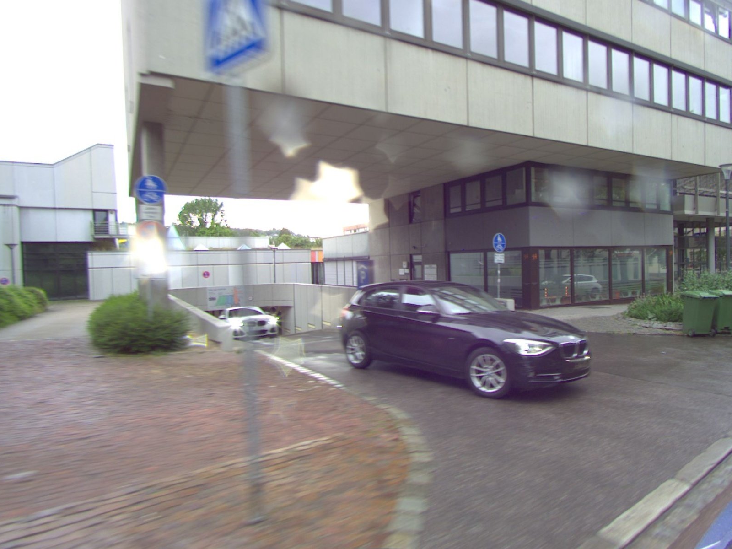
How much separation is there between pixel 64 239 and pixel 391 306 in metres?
38.8

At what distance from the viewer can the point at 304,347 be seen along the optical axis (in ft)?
34.1

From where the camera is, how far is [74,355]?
9.10 meters

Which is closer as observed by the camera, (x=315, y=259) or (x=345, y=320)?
(x=345, y=320)

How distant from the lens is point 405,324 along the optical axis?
6698 mm

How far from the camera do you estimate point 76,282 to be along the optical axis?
1513 inches

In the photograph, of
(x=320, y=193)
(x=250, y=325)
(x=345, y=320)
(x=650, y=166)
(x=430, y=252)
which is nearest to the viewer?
(x=345, y=320)

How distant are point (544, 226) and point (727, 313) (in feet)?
22.4

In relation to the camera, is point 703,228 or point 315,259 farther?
point 315,259

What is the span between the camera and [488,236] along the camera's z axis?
18449 mm

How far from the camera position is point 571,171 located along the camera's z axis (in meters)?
17.4

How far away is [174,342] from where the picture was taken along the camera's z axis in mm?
9847

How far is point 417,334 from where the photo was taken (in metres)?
6.50

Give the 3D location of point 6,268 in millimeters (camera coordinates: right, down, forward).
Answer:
(-26643, -405, 35064)

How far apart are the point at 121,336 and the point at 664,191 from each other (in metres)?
23.0

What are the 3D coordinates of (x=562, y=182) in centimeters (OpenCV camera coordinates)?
(793, -356, 1794)

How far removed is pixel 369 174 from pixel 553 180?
7207mm

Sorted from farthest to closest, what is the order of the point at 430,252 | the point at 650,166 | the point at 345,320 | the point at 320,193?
1. the point at 320,193
2. the point at 430,252
3. the point at 650,166
4. the point at 345,320

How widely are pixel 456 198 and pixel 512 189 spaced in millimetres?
2978

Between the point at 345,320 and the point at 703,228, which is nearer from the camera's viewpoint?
the point at 345,320

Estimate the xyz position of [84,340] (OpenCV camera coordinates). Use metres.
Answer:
(-6.93, 1.55, 11.58)

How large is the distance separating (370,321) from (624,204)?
16.5 m

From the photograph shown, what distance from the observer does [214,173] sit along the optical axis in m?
17.7
